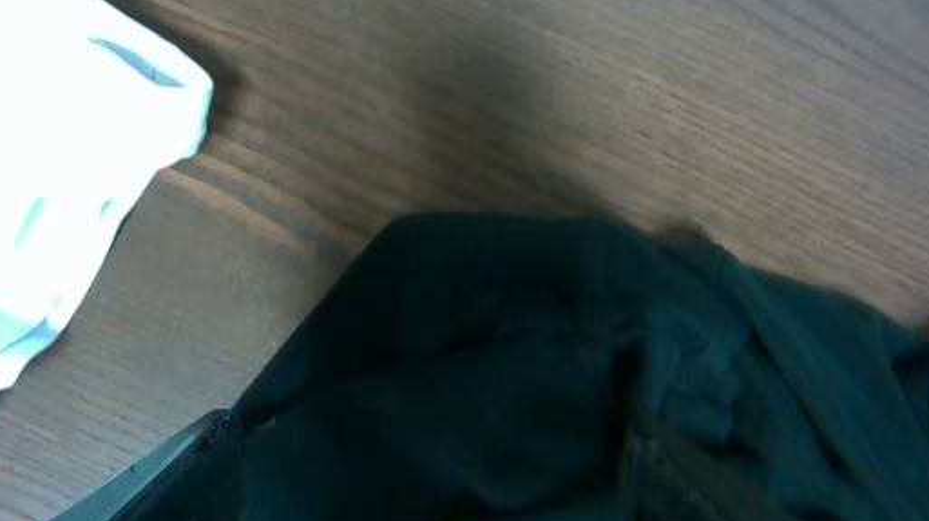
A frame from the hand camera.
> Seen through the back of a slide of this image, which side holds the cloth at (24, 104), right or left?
Right
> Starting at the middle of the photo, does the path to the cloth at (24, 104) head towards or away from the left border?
Towards
